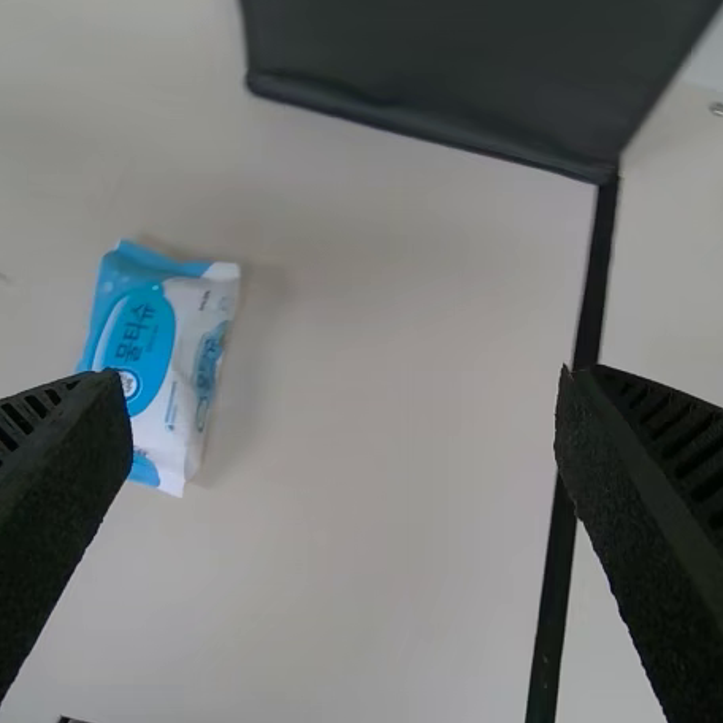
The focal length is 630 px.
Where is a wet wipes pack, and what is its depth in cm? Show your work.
Position in the image: (162, 313)
Endpoints: (84, 353), (216, 382)
Apparent size = √((216 − 84)² + (382 − 353)²) = 135 px
Real size ≈ 7.9 cm
Depth = focal length × real size / apparent size = 630 × 7.9 / 135 = 36.9 cm
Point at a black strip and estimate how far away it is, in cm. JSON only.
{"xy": [543, 687], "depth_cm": 36.9}
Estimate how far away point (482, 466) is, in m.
0.409
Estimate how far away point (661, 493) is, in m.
0.079
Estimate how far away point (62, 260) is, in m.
0.429
